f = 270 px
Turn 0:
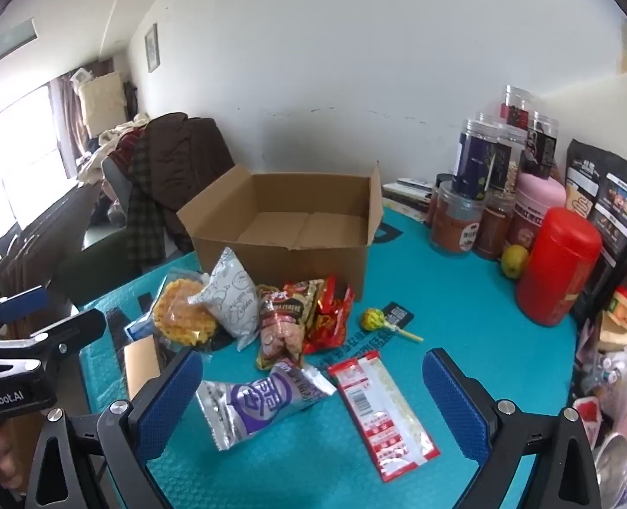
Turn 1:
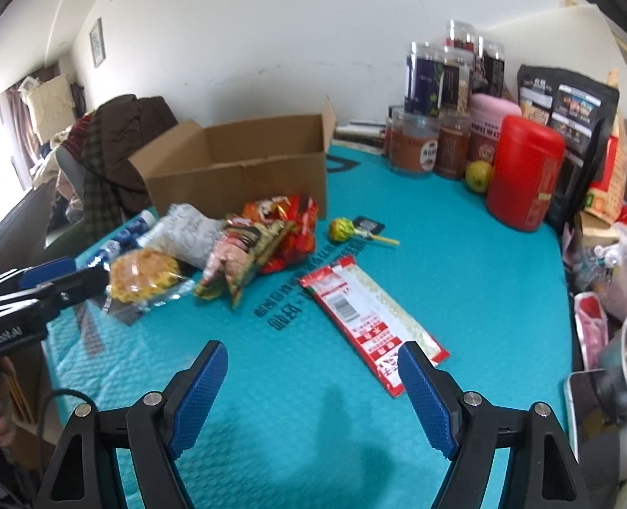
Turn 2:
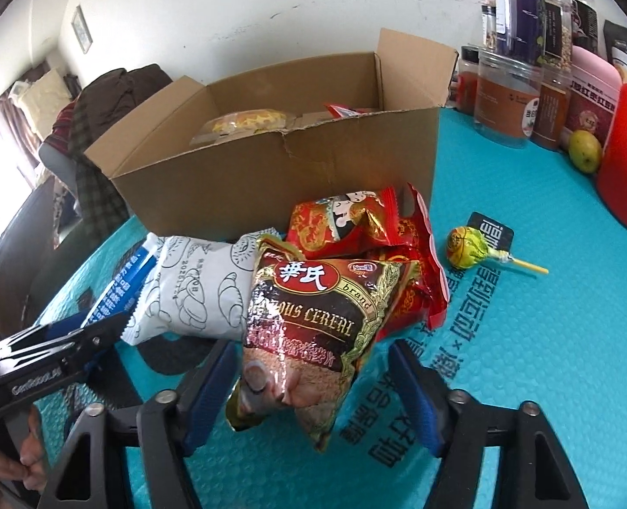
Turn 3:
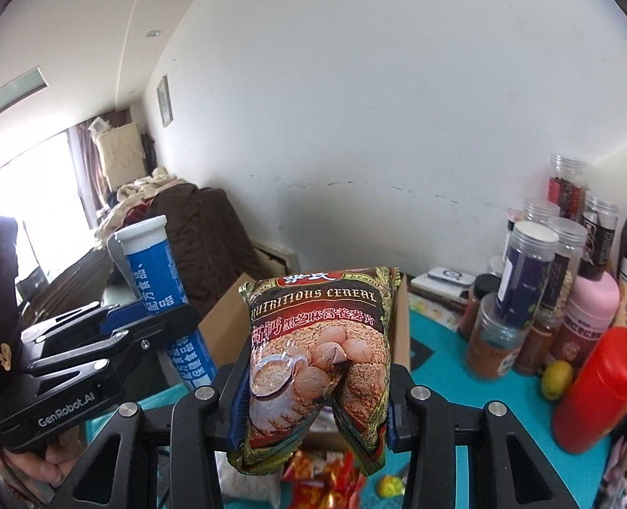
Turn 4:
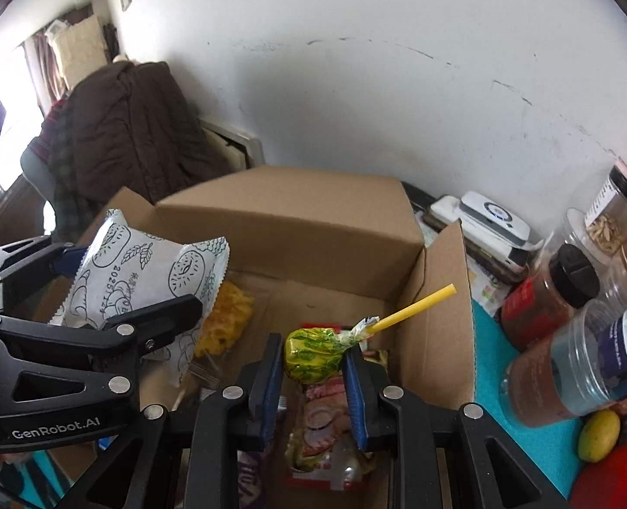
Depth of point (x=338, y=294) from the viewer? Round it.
Approximately 0.24 m.

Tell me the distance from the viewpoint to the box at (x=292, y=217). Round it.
It's about 0.19 m away.

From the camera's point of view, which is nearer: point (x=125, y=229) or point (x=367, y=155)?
Point (x=125, y=229) is the nearer one.

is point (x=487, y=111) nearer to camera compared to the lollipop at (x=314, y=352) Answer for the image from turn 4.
No

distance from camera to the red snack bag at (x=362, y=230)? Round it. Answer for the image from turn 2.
Maybe 0.13 m.

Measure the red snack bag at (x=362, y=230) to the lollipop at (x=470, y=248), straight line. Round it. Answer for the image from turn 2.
roughly 0.07 m

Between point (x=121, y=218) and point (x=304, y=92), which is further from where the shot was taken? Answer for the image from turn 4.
Point (x=304, y=92) is further away.

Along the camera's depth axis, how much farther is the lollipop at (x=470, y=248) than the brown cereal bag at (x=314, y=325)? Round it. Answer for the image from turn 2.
About 0.05 m further away.

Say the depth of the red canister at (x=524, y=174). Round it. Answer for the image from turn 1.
Depth: 0.25 m.

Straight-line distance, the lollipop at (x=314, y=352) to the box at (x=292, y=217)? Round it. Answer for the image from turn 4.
Somewhere around 0.11 m.

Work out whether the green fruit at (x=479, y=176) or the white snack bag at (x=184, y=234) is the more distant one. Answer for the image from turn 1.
The green fruit is further.

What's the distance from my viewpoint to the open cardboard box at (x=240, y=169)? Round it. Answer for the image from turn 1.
0.27 m from the camera.

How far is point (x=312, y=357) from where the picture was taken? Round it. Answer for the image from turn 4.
It's about 0.10 m away.

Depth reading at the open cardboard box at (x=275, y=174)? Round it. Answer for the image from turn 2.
Approximately 0.15 m.

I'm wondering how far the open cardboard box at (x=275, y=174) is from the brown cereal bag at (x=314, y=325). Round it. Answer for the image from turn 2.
Roughly 0.10 m.

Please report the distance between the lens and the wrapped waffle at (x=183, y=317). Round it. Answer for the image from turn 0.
About 0.27 m from the camera.

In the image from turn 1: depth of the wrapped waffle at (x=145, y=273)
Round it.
0.23 m, roughly.

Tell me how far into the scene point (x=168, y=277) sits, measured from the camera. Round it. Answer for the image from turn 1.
Somewhere near 0.24 m.

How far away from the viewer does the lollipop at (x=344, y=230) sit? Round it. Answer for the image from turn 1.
Roughly 0.28 m.

